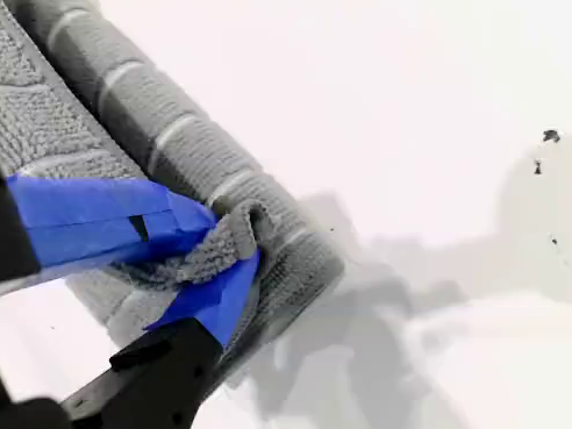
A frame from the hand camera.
**how far away is the point at (222,11) from the camera in this shot
Use centimeters. Reply in plain English.**
Maybe 15.8 centimeters.

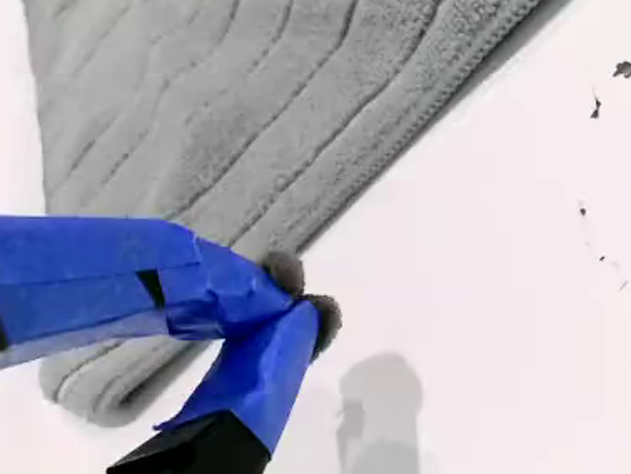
**how far away is the point at (351,139) from the camera in this shot
Use centimeters. Reply in plain English.**
Maybe 17.2 centimeters.

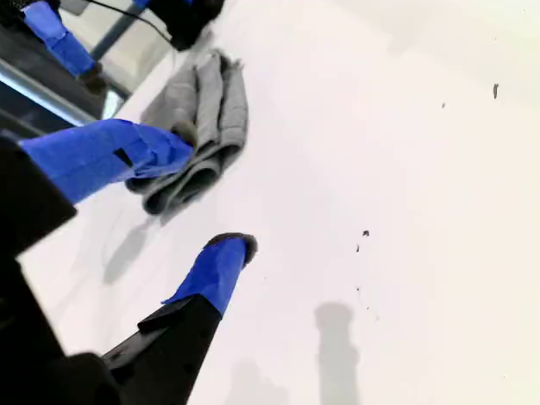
**how far away is the point at (442,199) from the camera in this shot
Use centimeters. Reply in plain English.**
Maybe 17.0 centimeters.

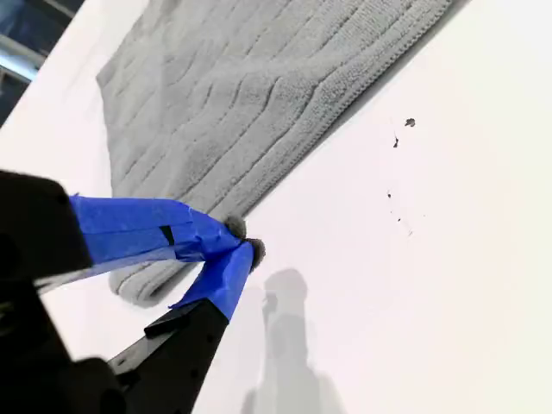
**how far away is the point at (416,265) from the camera in this shot
Use centimeters. Reply in plain English.**
Maybe 12.0 centimeters.

